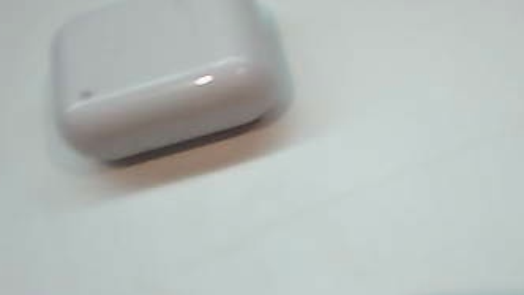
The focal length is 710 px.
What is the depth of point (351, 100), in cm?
18.9
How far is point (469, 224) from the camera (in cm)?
16.8
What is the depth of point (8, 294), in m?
0.173
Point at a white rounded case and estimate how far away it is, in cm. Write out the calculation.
Position in the image: (169, 65)
Edge pixels: (53, 103), (280, 40)
Span in pixels = sqrt((280 - 53)^2 + (103 - 40)^2) = 236 px
Actual span: about 6.1 cm
Distance from the camera = focal length * actual span / span in pixels = 710 * 6.1 / 236 = 18.4 cm
